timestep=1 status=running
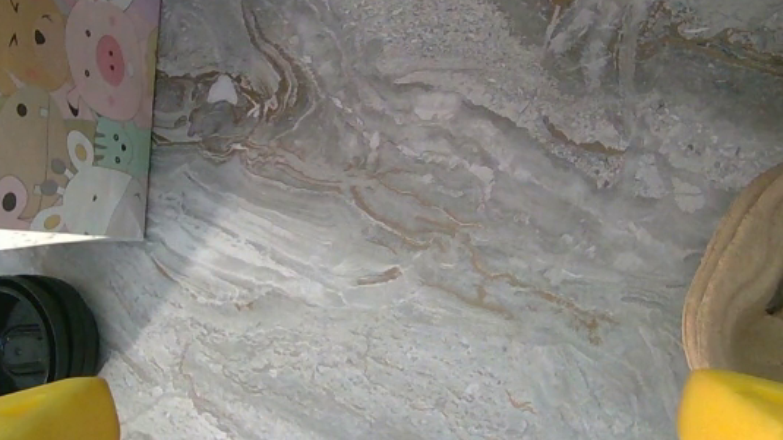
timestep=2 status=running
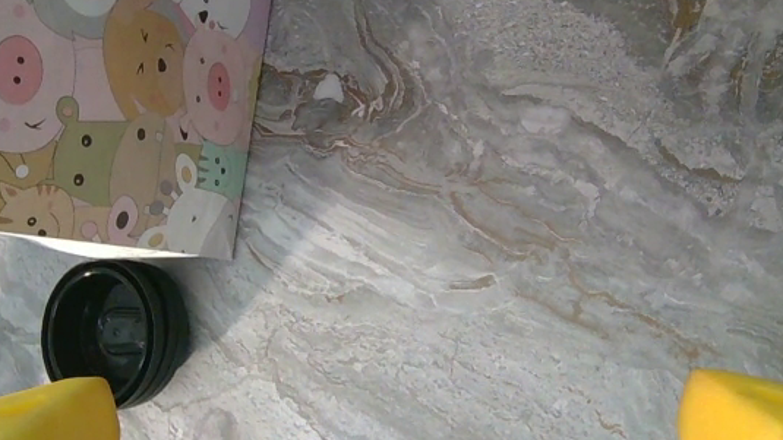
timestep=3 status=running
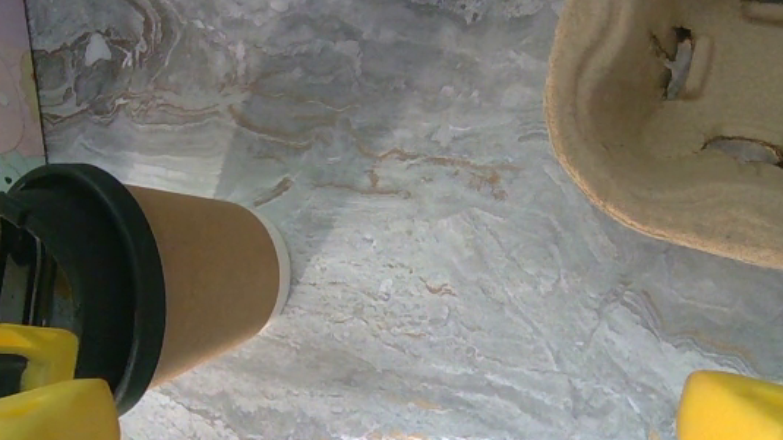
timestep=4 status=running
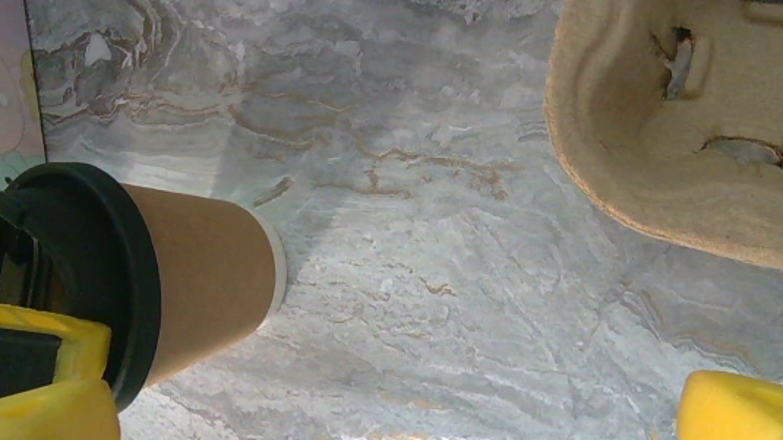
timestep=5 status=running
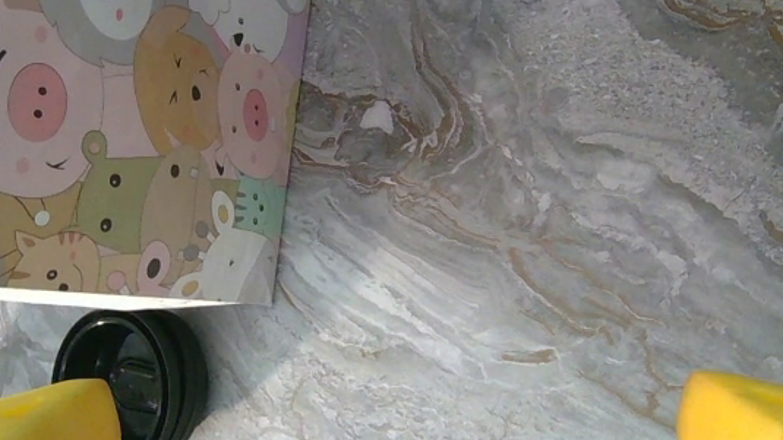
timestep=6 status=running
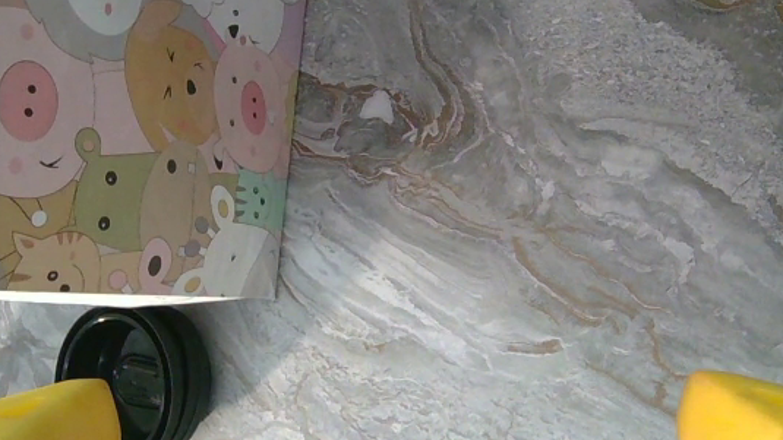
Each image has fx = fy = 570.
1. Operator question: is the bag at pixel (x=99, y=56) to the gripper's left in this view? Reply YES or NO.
YES
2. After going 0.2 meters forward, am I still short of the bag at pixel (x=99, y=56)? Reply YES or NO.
NO
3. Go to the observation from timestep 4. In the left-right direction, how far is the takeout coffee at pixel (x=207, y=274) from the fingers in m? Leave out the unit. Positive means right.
-0.066
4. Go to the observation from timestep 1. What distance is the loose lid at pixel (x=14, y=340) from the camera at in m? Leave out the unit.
0.340
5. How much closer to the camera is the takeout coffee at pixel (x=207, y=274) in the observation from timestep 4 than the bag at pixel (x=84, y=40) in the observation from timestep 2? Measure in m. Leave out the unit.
0.054
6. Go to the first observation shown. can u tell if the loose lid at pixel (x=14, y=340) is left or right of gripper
left
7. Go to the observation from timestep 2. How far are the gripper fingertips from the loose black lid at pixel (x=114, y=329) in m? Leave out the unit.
0.325
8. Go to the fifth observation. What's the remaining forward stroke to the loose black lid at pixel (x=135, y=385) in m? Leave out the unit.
0.177
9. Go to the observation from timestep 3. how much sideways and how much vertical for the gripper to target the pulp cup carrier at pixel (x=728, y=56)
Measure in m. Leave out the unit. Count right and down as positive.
0.099, -0.035
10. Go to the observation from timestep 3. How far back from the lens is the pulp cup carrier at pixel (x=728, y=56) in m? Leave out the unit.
0.169
